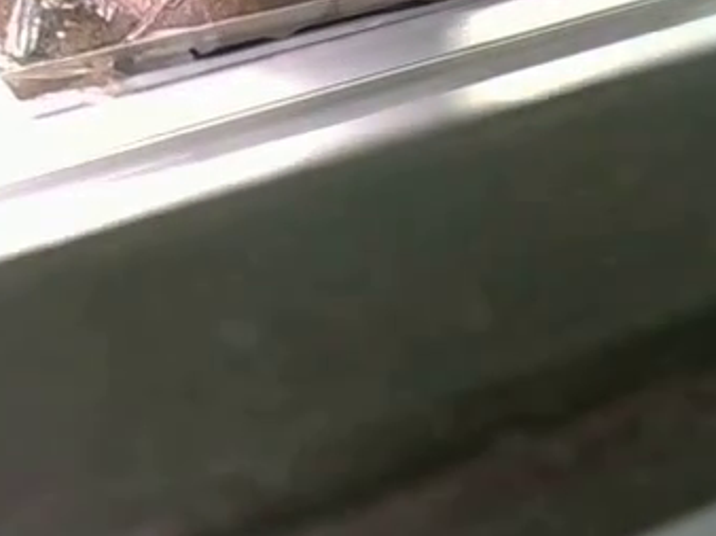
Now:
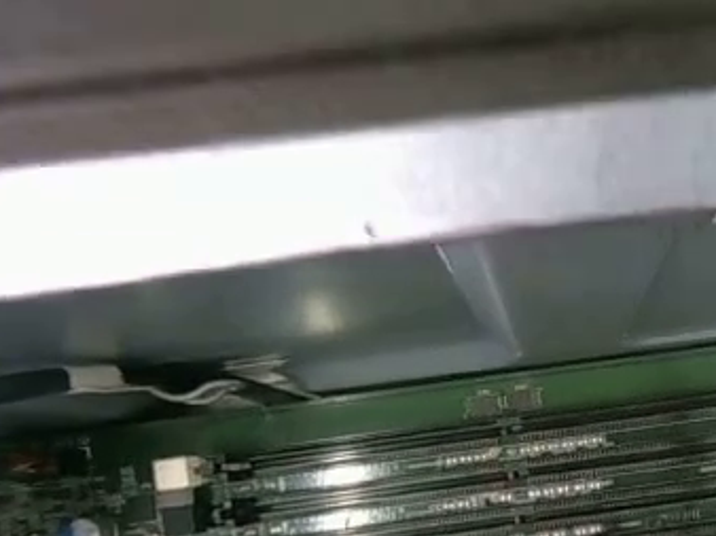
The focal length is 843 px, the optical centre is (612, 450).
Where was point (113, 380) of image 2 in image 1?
out of view
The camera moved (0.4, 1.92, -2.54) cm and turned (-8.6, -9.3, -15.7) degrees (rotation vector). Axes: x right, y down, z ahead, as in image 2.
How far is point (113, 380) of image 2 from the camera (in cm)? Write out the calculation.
Same point in image 1: out of view, so can't triangulate
Estimated depth ≈ 15.3 cm
